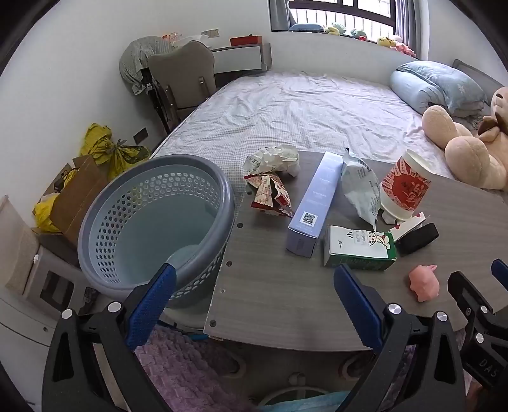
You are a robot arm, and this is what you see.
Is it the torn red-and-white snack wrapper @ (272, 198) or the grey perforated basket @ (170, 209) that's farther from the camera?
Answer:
grey perforated basket
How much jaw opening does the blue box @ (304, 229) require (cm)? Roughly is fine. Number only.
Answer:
3
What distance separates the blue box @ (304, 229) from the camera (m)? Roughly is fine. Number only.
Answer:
0.18
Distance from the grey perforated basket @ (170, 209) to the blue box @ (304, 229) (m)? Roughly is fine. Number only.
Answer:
0.31
